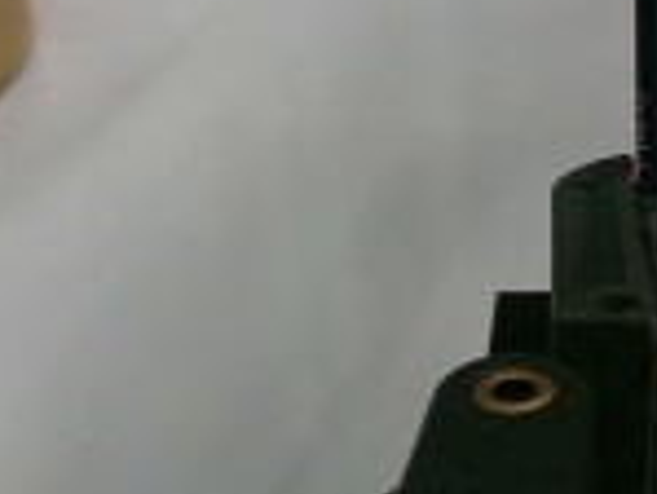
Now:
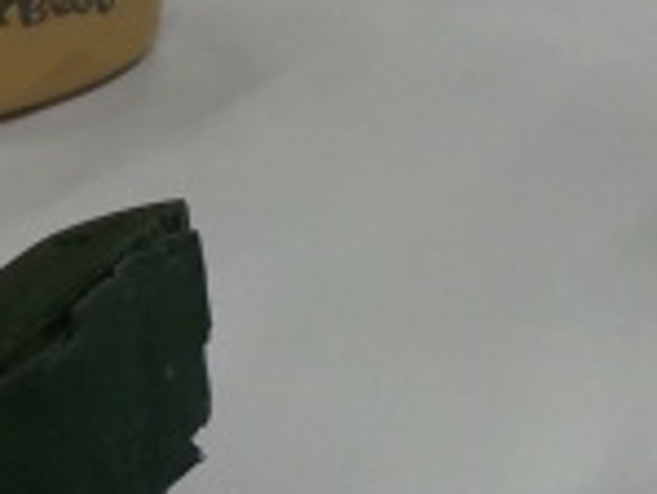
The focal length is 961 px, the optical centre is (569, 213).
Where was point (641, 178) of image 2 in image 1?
[573, 112]
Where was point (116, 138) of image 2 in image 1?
[12, 168]
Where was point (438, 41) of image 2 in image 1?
out of view
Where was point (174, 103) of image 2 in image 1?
[66, 114]
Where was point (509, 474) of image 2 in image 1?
hidden
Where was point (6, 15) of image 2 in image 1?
out of view
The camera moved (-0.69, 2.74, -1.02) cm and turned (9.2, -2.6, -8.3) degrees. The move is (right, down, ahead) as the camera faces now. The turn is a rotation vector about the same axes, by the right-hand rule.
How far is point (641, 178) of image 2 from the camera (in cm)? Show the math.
Match in image 1: (573, 112)
Lens distortion: small
Without the rotation = (573, 112) rotated by (-9.2, 2.6, 8.3) degrees = (620, 271)
Disparity in y = 271 - 178 = 93 px
Pixels from centre = 271 - 213 = 58 px
Depth = (focal length · move down - pixels from centre · move ahead) / disparity = (961 · 2.74 - 58 · (-1.02)) / 93 = (2633.14 - (-59.16)) / 93 = 2692.3 / 93 = 28.9 cm
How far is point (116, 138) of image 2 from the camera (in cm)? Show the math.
Match in image 1: (12, 168)
Lens distortion: small
Without the rotation = (12, 168) rotated by (-9.2, 2.6, 8.3) degrees = (70, 246)
Disparity in y = 246 - 138 = 108 px
Pixels from centre = 246 - 213 = 33 px
Depth = (focal length · move down - pixels from centre · move ahead) / disparity = (961 · 2.74 - 33 · (-1.02)) / 108 = (2633.14 - (-33.66)) / 108 = 2666.8 / 108 = 24.7 cm
